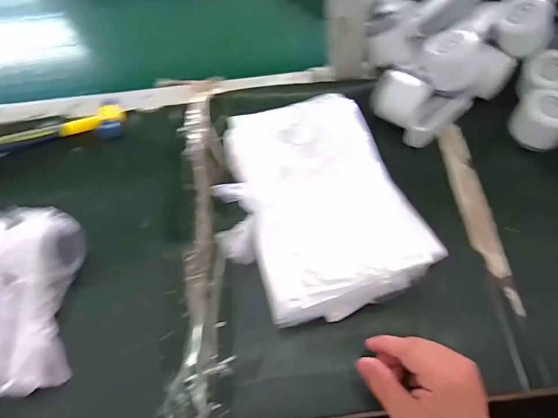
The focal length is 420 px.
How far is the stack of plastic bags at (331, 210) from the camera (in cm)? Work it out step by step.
Opposite edges: (230, 117), (352, 315)
Real span ≈ 25.1 cm
Span in the image = √((352 - 230)² + (315 - 117)²) = 233 px
Depth = focal length × real span / span in the image = 420 × 25.1 / 233 = 45.2 cm
